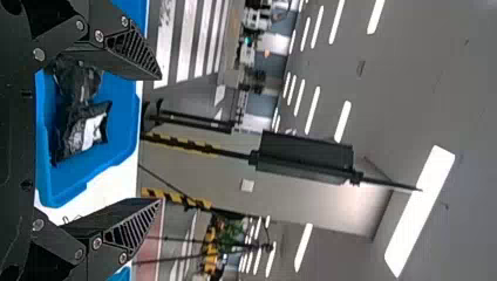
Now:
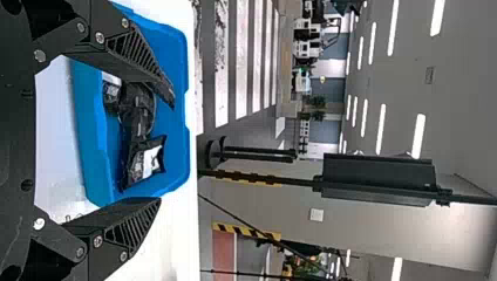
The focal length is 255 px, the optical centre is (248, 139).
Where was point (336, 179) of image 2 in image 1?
[271, 155]
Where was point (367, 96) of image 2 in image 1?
[305, 77]
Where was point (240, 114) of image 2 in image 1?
[181, 77]
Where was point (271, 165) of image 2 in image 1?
[208, 134]
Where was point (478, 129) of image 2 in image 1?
[388, 122]
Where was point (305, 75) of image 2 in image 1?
[250, 46]
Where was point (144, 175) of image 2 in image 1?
[84, 146]
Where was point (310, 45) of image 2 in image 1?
[259, 15]
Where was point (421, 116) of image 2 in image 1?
[347, 103]
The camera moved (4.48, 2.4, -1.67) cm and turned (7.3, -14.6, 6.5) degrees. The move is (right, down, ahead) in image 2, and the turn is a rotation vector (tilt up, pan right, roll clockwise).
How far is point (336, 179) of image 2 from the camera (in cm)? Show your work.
In image 1: (271, 155)
Lens distortion: small
With the camera's turn undone = (271, 155) rotated by (-7.3, 14.6, -6.5) degrees = (344, 183)
Disparity in x = 344 - 336 = 8 px, too small to triangulate
Estimated depth: about 176.6 cm
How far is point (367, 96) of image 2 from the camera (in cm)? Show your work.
In image 1: (305, 77)
Lens distortion: small
With the camera's turn undone = (305, 77) rotated by (-7.3, 14.6, -6.5) degrees = (370, 96)
Disparity in x = 370 - 367 = 3 px, too small to triangulate
Estimated depth: about 788.0 cm
